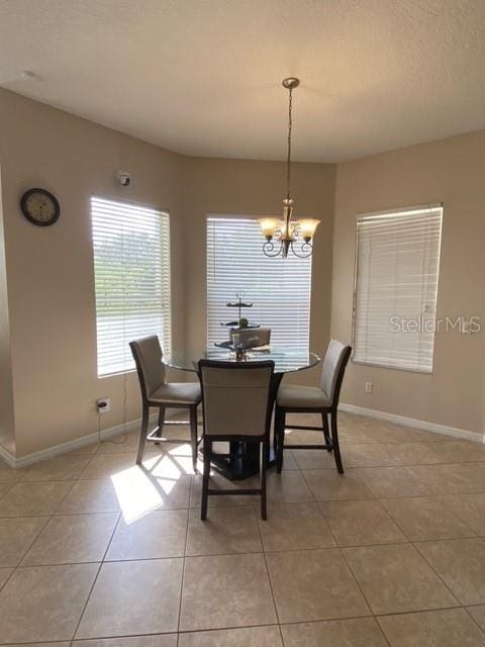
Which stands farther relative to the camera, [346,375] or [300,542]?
[346,375]

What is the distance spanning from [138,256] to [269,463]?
7.26ft

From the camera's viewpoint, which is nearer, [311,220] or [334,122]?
[311,220]

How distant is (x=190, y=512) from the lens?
2.24 meters

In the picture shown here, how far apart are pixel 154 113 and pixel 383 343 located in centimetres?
299

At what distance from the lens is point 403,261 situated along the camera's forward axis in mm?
3590

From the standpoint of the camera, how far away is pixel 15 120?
2.56m

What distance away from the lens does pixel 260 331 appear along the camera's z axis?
132 inches

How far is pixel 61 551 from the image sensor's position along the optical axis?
190cm

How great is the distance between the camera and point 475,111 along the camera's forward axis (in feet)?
9.04

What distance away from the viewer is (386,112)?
9.07 feet

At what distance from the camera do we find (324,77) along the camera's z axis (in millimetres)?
2295

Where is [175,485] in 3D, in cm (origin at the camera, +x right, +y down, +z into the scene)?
(-47, 113, 253)

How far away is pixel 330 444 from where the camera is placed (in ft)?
9.75

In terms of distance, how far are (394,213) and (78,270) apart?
3001 mm

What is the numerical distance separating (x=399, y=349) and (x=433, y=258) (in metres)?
0.94

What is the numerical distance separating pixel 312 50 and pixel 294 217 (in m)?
1.94

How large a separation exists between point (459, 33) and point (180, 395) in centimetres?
277

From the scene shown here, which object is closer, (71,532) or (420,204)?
(71,532)

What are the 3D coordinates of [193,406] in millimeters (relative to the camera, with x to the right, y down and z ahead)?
(-371, 631, 2742)

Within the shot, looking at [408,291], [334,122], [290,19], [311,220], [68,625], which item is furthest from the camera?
[408,291]

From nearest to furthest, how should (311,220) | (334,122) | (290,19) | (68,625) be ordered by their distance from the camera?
(68,625) < (290,19) < (311,220) < (334,122)

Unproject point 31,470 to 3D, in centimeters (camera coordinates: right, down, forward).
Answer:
(-158, 110, 271)
